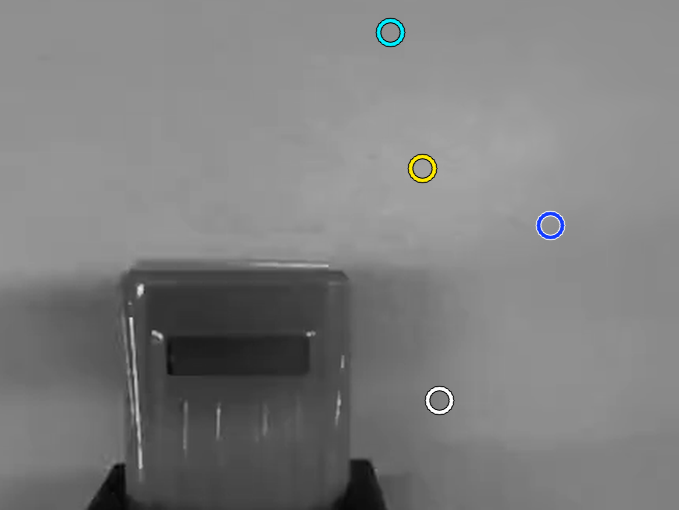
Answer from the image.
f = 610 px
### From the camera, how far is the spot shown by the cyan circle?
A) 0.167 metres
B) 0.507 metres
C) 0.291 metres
A

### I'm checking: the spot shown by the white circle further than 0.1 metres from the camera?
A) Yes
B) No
A

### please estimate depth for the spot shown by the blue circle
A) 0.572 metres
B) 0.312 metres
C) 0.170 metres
C

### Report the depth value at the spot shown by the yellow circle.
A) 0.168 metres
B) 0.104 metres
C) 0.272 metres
A

